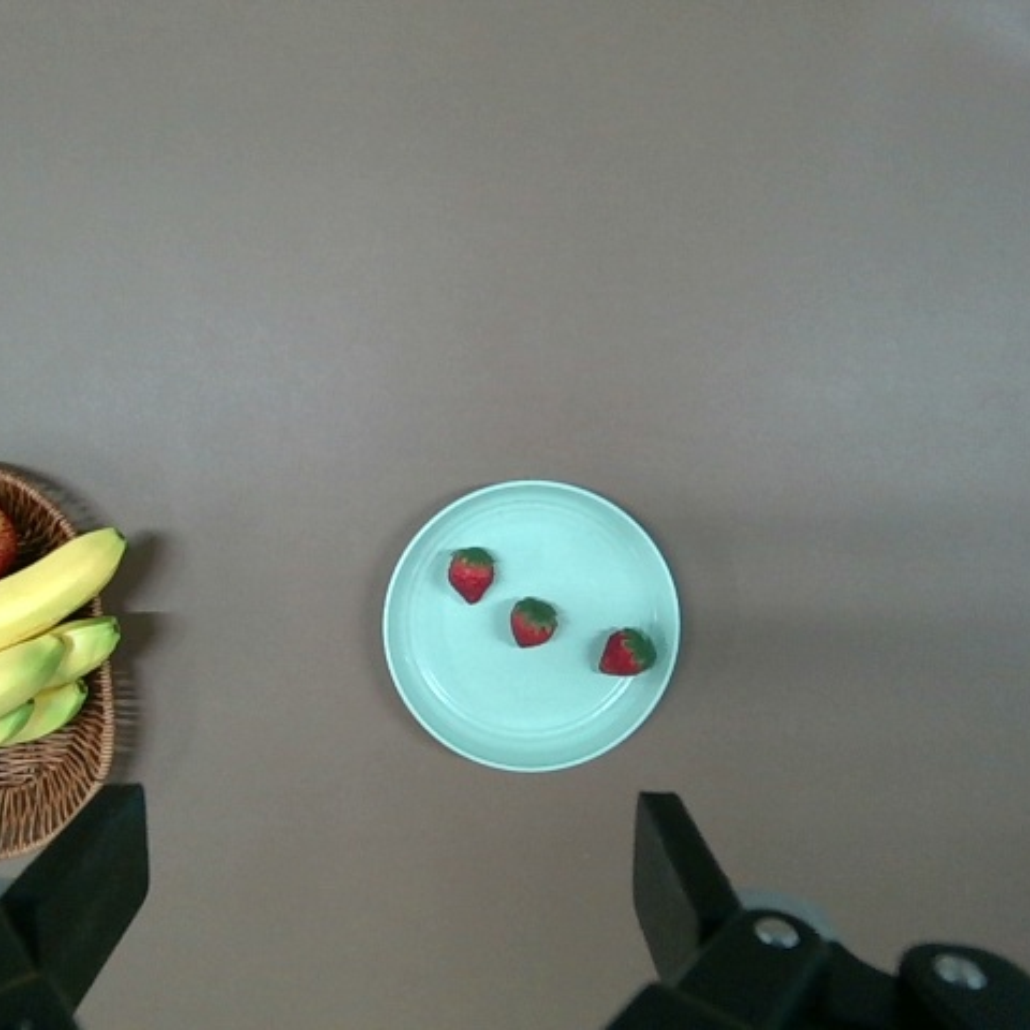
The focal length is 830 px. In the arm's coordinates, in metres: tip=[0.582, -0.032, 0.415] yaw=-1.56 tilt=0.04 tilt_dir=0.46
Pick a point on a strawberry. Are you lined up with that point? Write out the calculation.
Strawberry: at (473, 567)
Spot straight below the gripper: (441, 583)
Error right in the image ≈ 0.021 m
Error up in the image ≈ 0.014 m
Image right, in the arm's axes = (cos(yaw), sin(yaw)) = (cos(-1.56), sin(-1.56)) = (0.011, -1.000)
Image up, in the arm's axes = (-sin(yaw), cos(yaw)) = (1.000, 0.011)
Move = error right × image right + error up × image up = 0.021 × (0.011, -1.000) + 0.014 × (1.000, 0.011) = (0.014, -0.021) m
Goal = tip + move = (0.582, -0.032) + (0.014, -0.021) = (0.596, -0.053) m
Length of the move = √(0.014² + (-0.021)²) = 0.025 m
Lined up (within 0.02 m)? 0.025 ≥ 0.02, so no
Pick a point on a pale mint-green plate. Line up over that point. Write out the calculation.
Pale mint-green plate: at (520, 709)
Spot straight below the gripper: (441, 583)
Error right in the image ≈ 0.053 m
Error up in the image ≈ -0.090 m
Image right, in the arm's axes = (cos(yaw), sin(yaw)) = (cos(-1.56), sin(-1.56)) = (0.011, -1.000)
Image up, in the arm's axes = (-sin(yaw), cos(yaw)) = (1.000, 0.011)
Move = error right × image right + error up × image up = 0.053 × (0.011, -1.000) + (-0.090) × (1.000, 0.011) = (-0.089, -0.054) m
Goal = tip + move = (0.582, -0.032) + (-0.089, -0.054) = (0.493, -0.086) m
Length of the move = √((-0.089)² + (-0.054)²) = 0.104 m
Lined up to begin with (within 0.02 m)? 0.104 ≥ 0.02, so no
